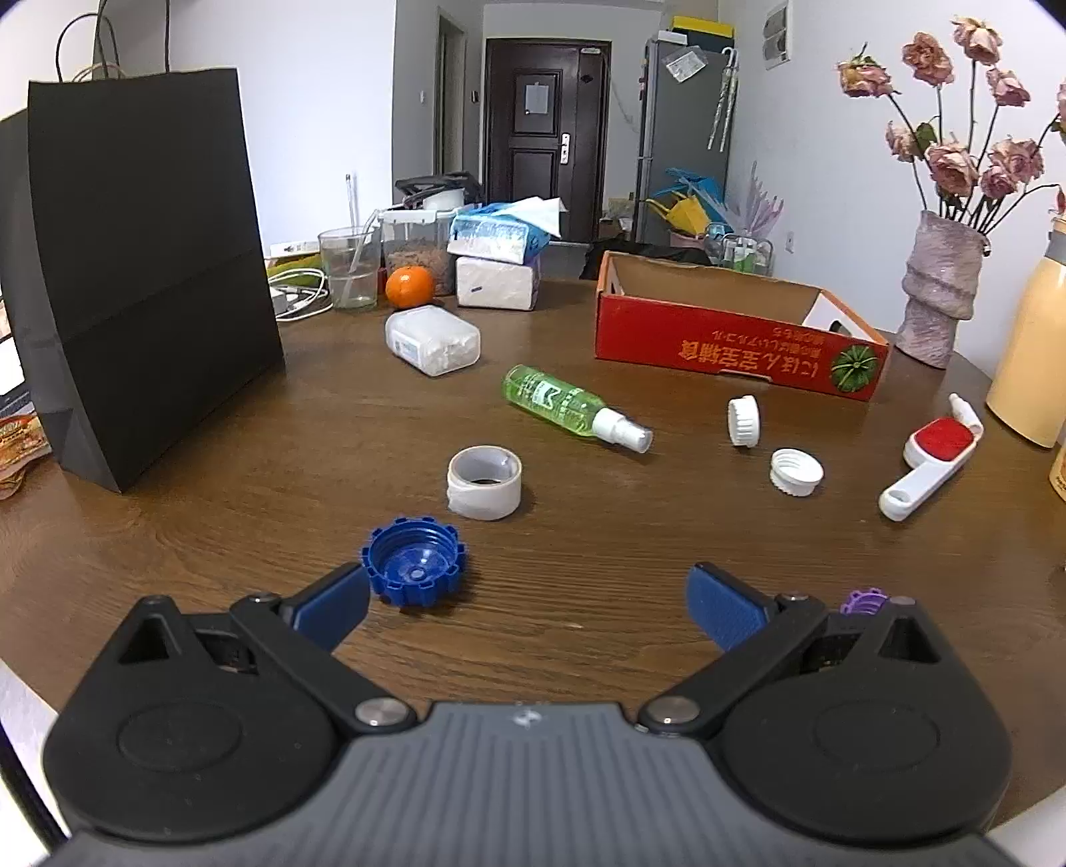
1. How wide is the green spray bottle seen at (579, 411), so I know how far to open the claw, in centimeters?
3.3 cm
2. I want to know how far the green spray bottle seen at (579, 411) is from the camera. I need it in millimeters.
372 mm
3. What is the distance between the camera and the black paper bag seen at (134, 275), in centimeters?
27.9 cm
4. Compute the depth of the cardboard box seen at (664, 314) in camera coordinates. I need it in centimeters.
46.7 cm
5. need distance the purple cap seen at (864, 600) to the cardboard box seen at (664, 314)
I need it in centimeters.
33.0 cm
